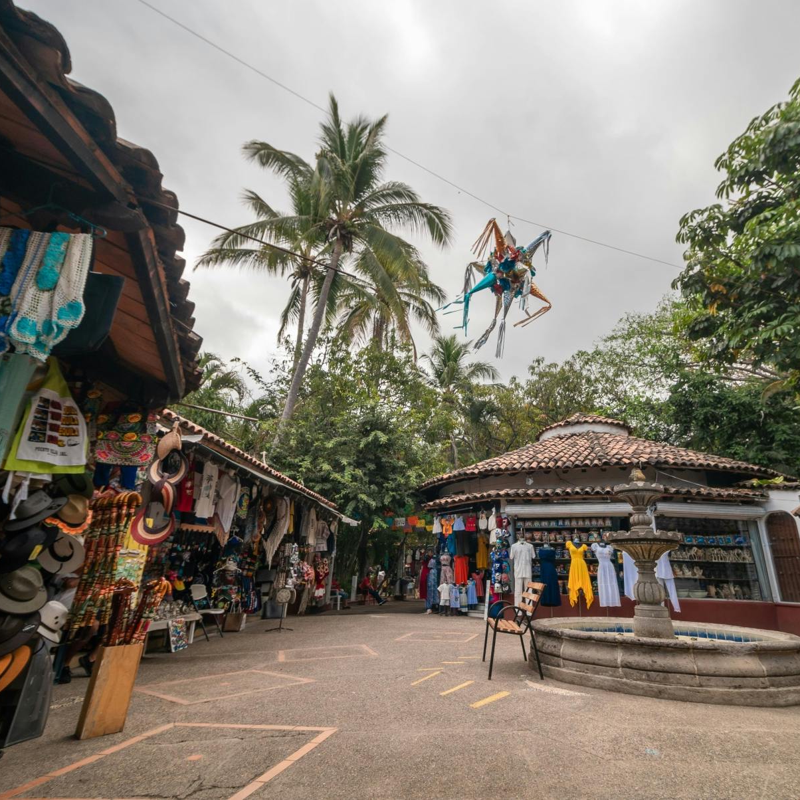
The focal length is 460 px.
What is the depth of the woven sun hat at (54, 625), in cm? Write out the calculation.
Edge pixels: (54, 600), (54, 644)
True span ~ 34.9 cm
Span in the image = 644 - 600 = 44 px
Depth = focal length * true span / span in the image = 460 * 34.9 / 44 = 364.9 cm
